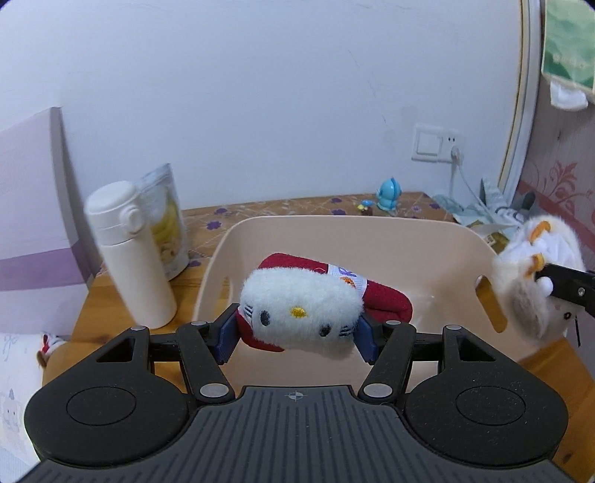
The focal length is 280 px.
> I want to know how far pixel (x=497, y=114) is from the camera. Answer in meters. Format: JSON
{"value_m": 0.573}
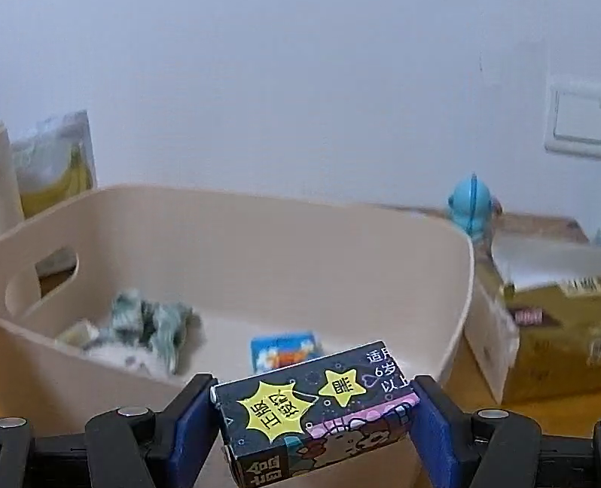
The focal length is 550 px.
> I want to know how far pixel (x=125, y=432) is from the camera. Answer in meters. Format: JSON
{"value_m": 0.089}
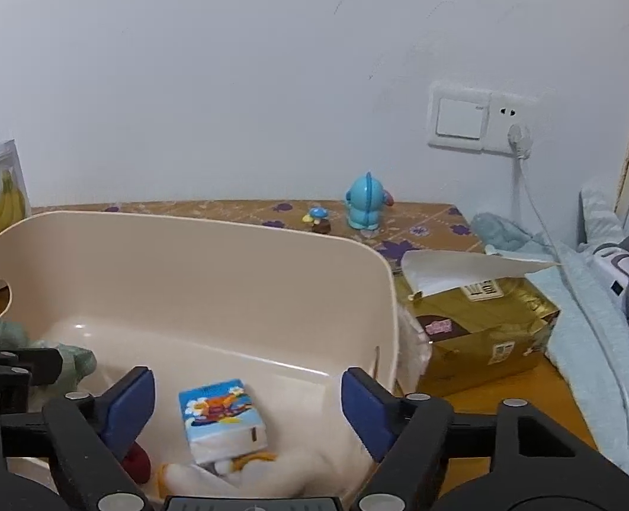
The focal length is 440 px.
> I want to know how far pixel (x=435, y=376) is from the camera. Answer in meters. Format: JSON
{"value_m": 0.302}
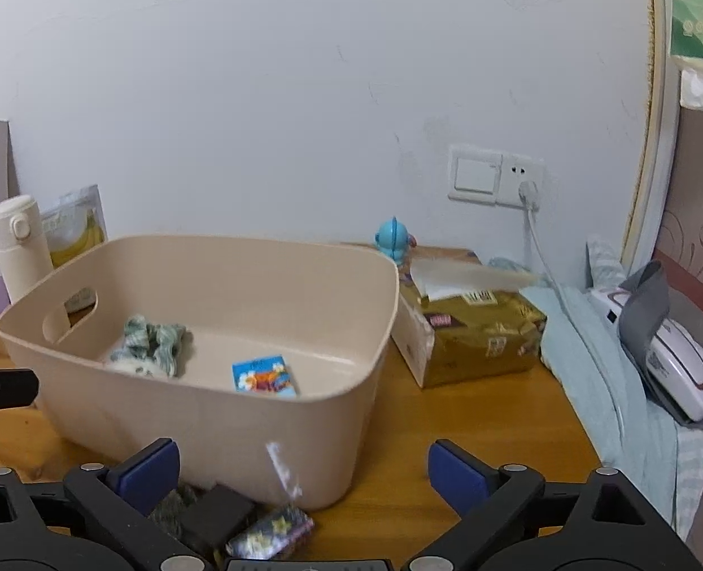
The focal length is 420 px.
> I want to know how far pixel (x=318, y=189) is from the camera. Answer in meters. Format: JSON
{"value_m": 0.660}
